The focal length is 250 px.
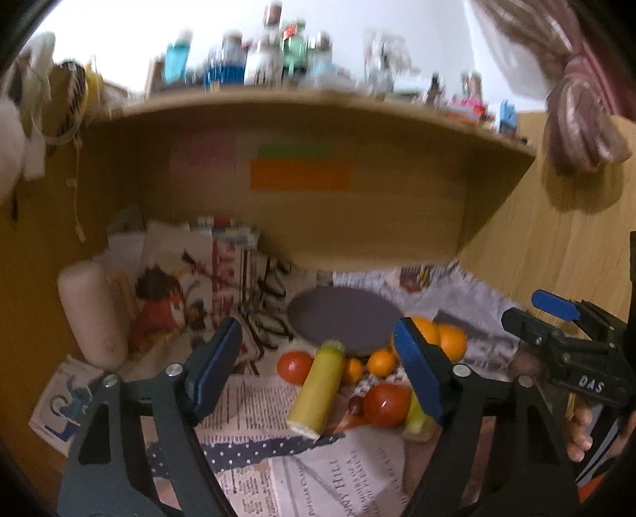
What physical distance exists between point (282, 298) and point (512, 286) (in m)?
0.486

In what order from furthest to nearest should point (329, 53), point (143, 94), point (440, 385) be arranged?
point (329, 53) > point (143, 94) > point (440, 385)

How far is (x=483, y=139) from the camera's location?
0.982ft

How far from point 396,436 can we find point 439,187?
20.73 inches

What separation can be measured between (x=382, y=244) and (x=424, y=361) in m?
0.488

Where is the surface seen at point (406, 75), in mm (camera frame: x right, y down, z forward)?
(184, -376, 381)

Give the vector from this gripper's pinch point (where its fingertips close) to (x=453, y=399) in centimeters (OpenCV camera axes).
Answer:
(4.5, 1.2, -6.9)

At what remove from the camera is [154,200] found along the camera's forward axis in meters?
0.430

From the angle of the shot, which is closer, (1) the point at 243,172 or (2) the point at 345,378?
(2) the point at 345,378

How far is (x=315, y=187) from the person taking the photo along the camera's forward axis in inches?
19.11

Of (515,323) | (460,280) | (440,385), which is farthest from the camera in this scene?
(460,280)

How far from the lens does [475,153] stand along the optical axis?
1.565ft

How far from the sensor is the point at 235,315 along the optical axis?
0.393 m

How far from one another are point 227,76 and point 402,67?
362 millimetres

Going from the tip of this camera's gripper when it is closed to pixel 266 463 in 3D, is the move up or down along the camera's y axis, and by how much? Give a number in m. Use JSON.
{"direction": "down", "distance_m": 0.150}

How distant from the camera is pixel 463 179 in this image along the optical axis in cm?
51.9

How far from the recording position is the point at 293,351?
0.908 ft

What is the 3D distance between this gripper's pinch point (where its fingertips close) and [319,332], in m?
0.244

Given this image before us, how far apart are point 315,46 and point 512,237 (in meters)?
0.523

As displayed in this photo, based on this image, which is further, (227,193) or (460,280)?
(460,280)

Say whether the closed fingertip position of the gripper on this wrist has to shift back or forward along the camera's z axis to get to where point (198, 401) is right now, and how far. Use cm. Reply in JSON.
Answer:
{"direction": "back", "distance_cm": 6.9}

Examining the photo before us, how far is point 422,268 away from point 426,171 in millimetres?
243

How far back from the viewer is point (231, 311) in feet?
1.315

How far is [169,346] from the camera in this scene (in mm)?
284

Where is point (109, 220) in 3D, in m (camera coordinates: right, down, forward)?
(-0.373, -0.065, 0.315)

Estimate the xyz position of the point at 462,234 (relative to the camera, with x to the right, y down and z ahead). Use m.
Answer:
(0.379, -0.056, 0.558)

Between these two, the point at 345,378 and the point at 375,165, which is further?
the point at 375,165
